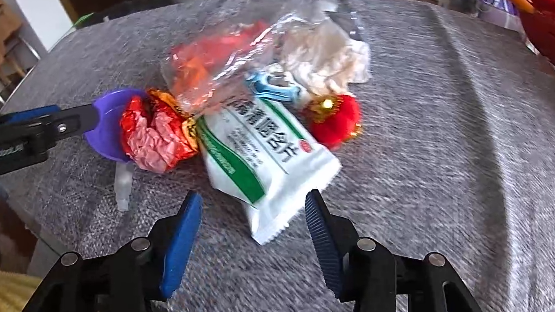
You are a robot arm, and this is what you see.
grip width for the small red lantern (meters)	0.037
camera depth of the small red lantern (meters)	0.148
